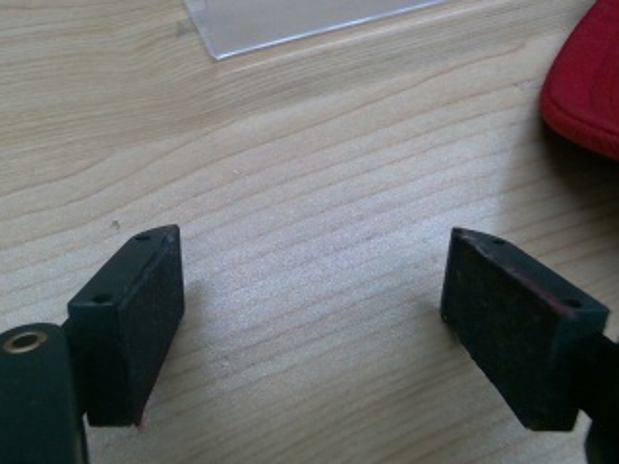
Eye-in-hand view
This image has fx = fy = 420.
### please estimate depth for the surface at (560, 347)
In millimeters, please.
84 mm

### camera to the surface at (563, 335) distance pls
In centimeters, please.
8.3 cm

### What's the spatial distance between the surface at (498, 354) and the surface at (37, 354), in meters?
0.097 m

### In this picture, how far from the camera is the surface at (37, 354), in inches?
2.6 in

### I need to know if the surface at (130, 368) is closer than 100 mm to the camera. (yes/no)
yes

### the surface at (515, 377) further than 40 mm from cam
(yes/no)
yes

